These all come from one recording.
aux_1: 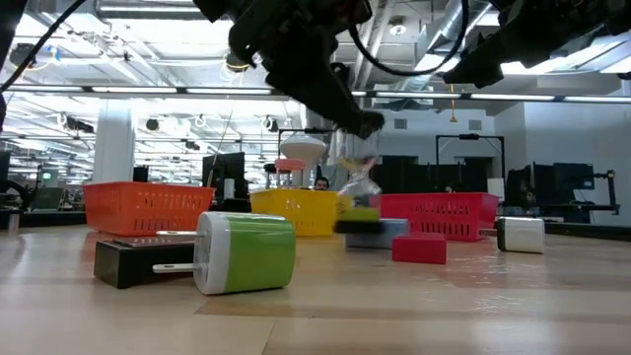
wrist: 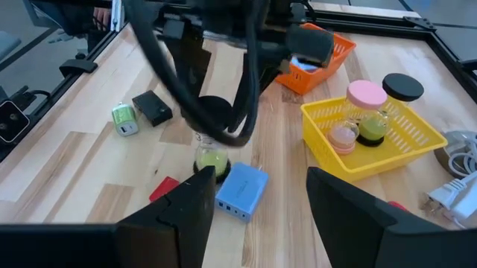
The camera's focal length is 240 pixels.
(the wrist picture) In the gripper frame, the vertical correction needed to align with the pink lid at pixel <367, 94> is 0.3 cm up.
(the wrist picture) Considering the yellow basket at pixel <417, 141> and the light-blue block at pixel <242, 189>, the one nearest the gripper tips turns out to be the light-blue block.
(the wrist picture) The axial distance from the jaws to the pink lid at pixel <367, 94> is 18.2 cm.
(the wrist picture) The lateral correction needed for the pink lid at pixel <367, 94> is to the right.
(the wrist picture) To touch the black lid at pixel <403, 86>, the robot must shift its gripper 19.0 cm right, 0.9 cm up and 20.0 cm forward.
